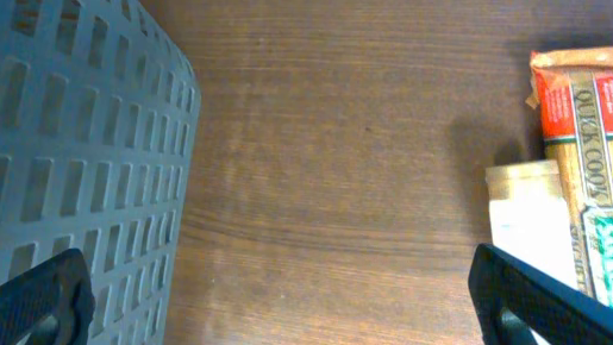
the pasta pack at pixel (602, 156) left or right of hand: right
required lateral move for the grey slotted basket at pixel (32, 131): left
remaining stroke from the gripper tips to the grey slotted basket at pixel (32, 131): 70mm
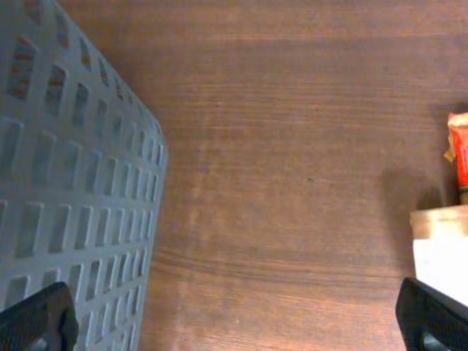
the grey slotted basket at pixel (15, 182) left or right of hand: left
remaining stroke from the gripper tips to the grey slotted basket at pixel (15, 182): 64mm
